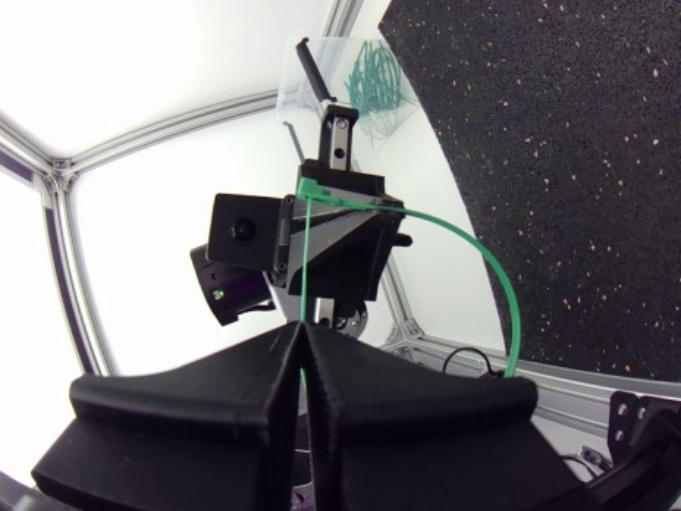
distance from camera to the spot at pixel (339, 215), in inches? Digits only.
5.1
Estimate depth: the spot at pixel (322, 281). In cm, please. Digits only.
17.2
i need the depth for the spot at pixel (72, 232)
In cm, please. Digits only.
64.3
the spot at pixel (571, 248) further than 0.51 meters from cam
nope
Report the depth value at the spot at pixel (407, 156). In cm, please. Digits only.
59.8
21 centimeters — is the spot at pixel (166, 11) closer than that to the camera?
nope
